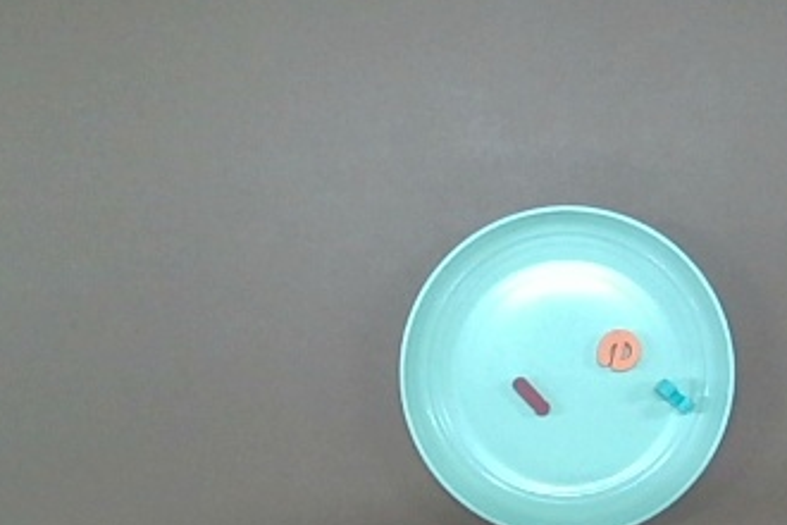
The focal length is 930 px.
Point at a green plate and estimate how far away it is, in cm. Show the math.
Position in the image: (521, 304)
Endpoints: (401, 372), (733, 372)
Size in the image = 733 - 401 = 332 px
True size ≈ 19.5 cm
Depth = focal length · true size / size in the image = 930 · 19.5 / 332 = 54.6 cm
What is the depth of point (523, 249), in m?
0.552
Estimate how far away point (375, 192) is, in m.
0.559
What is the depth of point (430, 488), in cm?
57.6
